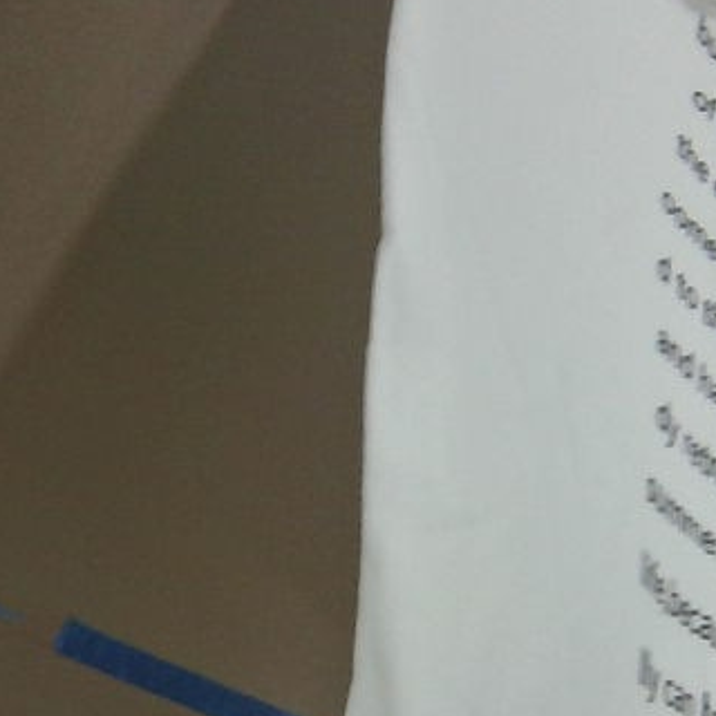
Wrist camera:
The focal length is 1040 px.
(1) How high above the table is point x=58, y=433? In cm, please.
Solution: 0 centimeters.
